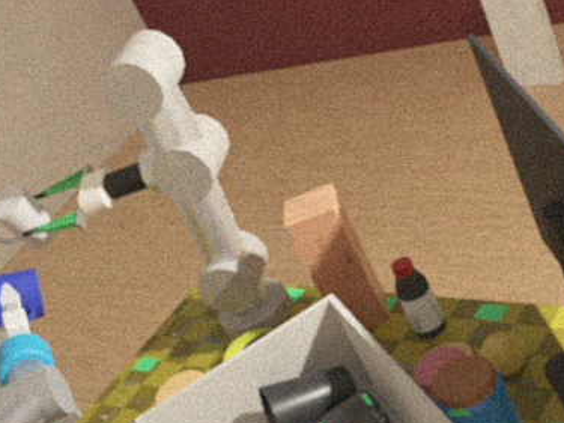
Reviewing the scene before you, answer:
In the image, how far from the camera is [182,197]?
1501mm

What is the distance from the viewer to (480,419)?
3.580ft

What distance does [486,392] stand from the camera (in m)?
1.084

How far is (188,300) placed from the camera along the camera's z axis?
5.913 feet

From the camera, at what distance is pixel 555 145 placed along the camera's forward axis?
3.212 feet

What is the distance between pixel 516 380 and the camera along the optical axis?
1.282 m

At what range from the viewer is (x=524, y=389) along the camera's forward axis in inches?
49.72
